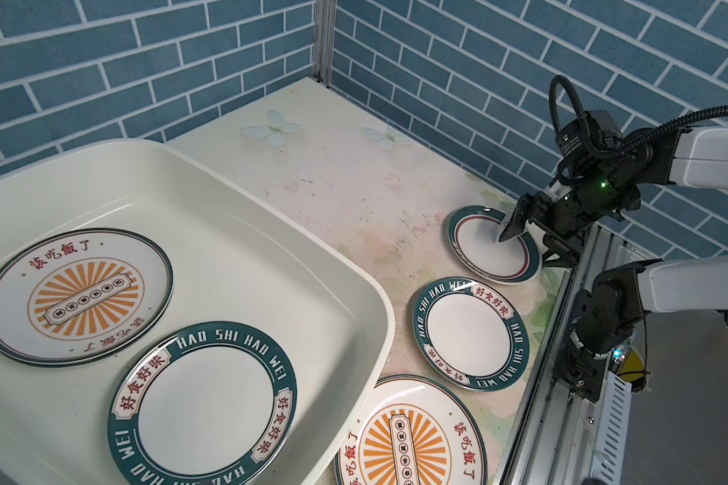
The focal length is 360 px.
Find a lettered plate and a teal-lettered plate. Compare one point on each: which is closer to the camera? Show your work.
Lettered plate: at (412, 453), depth ~ 42.8 cm
Teal-lettered plate: at (469, 328), depth ~ 55.1 cm
Compare the depths: 42.8 < 55.1
Closer: lettered plate
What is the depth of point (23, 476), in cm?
26.8
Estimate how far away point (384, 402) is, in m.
0.448
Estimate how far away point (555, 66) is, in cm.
65.5
